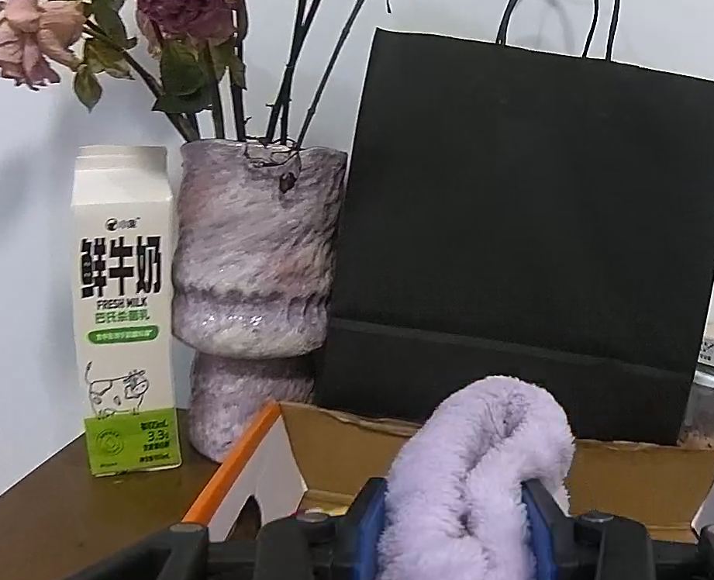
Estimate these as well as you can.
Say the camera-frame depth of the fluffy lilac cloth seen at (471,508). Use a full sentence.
The camera depth at the fluffy lilac cloth seen at (471,508) is 121mm.
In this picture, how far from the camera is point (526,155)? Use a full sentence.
From where the picture was taken, point (526,155) is about 351mm away.
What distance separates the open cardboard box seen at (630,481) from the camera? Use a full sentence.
The camera depth at the open cardboard box seen at (630,481) is 351mm.
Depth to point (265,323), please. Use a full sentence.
Relative to the camera, point (265,323) sits at a depth of 389mm.
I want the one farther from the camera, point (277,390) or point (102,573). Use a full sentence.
Of point (277,390) and point (102,573), the more remote from the camera is point (277,390).
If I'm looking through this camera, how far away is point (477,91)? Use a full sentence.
Point (477,91) appears at a camera distance of 354mm.
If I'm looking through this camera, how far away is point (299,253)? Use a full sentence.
Seen from the camera, point (299,253) lies at a depth of 393mm.
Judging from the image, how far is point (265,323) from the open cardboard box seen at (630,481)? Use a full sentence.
From point (265,323) to the open cardboard box seen at (630,481) it is 274mm.
